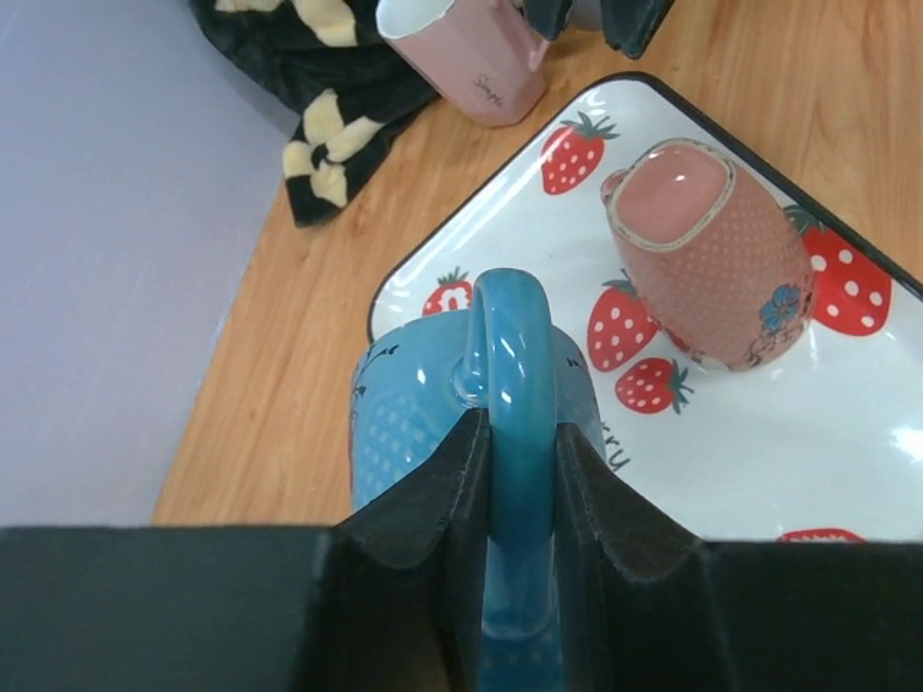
If a robot sorting these two by position mixed up its rule and ordered them left-to-right instead of right-to-left, which comes first, the pink mug seen at x=710, y=245 or the blue mug seen at x=502, y=359? The blue mug
If one person said the pink mug seen at x=710, y=245 is left of the blue mug seen at x=502, y=359 and another said the blue mug seen at x=502, y=359 is left of the pink mug seen at x=710, y=245, which claim would be wrong, the second claim or the first claim? The first claim
To move the strawberry tray seen at x=893, y=436 toward the frame edge it is already nearest, should the wrist yaw left or right? Left
